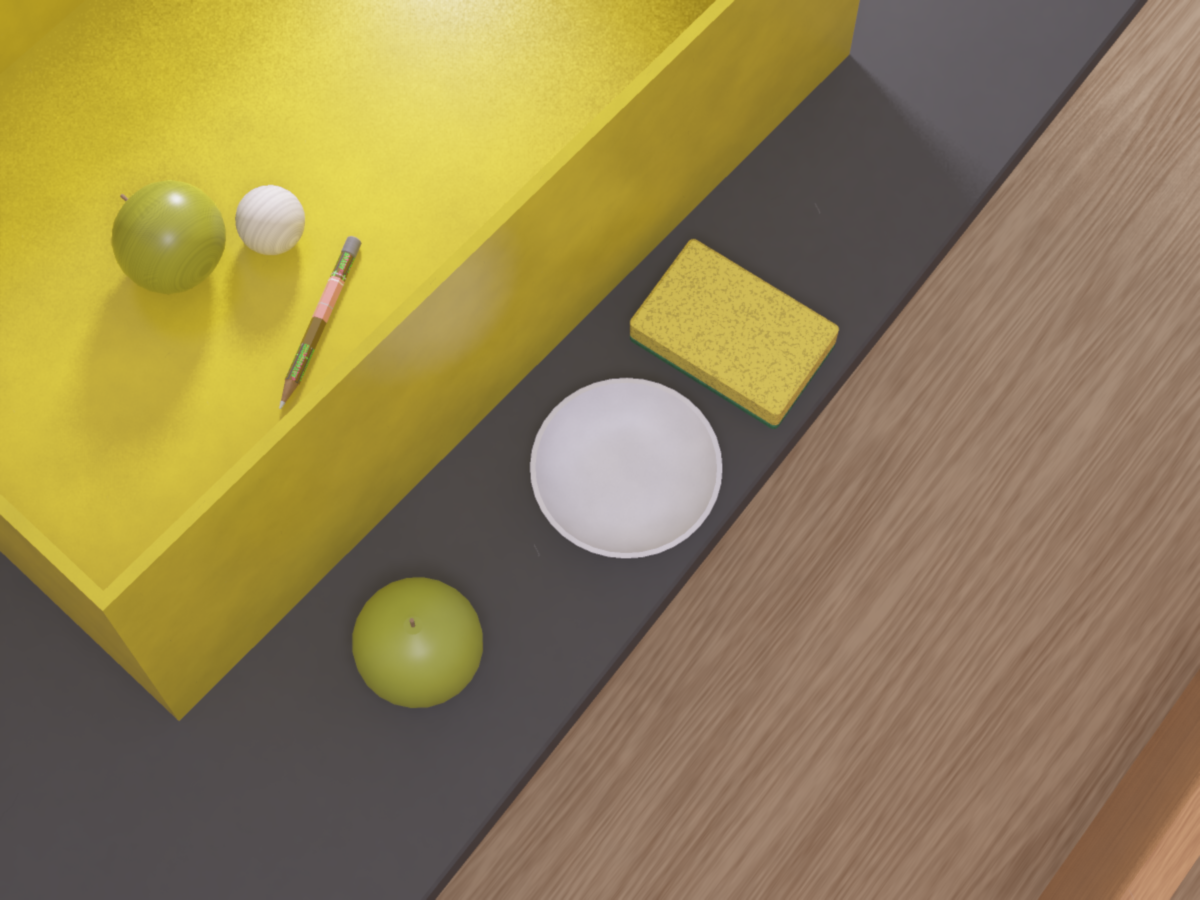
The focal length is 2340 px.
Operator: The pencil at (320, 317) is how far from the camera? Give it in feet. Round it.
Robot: I'd estimate 5 ft.
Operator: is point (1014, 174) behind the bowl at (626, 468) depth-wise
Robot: yes
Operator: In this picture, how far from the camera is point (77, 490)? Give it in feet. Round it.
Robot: The depth is 5 ft.
